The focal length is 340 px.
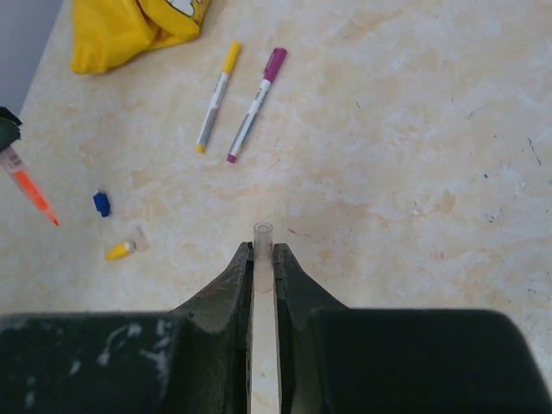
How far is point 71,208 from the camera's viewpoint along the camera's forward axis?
469 mm

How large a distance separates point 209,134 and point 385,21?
22.5cm

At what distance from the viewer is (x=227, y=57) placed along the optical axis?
405mm

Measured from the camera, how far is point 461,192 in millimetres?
280

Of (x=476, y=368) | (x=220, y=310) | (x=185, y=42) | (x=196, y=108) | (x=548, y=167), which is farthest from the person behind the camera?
(x=185, y=42)

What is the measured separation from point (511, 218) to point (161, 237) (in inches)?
13.56

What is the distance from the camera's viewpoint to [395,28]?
33.7 centimetres

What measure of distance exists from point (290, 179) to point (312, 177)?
2.4 cm

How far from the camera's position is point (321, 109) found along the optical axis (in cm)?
35.0

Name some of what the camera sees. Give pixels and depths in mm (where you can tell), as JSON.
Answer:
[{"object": "loose blue cap", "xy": [102, 203], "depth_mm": 431}, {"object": "purple-capped pen", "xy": [256, 103], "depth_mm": 373}, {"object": "small clear pen cap", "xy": [263, 232]}, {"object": "yellow-capped pen", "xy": [217, 97], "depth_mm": 396}, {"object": "yellow cap", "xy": [121, 250], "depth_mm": 399}]

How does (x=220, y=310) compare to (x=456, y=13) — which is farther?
(x=456, y=13)

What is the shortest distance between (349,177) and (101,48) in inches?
15.58

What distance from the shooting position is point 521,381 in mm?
31

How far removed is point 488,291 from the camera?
0.257 metres

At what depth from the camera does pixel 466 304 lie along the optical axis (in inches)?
10.27

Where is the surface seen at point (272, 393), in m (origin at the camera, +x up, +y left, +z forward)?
(-0.167, 0.003, 0.304)

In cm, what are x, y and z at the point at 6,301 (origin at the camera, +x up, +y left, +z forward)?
(-13.1, 38.6, 47.9)

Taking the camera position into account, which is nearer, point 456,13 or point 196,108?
point 456,13
